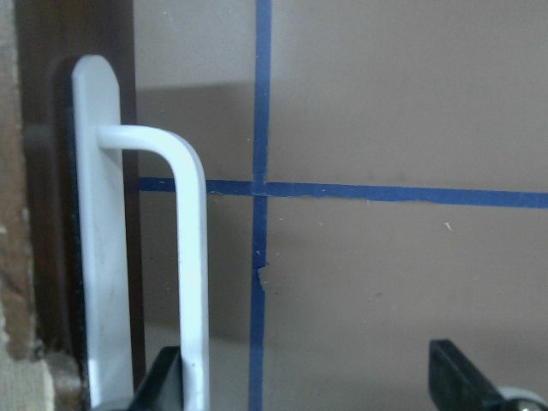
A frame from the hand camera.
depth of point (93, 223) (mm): 130
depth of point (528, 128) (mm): 241
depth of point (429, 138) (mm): 249
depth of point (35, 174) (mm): 112
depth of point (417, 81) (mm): 246
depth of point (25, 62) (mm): 107
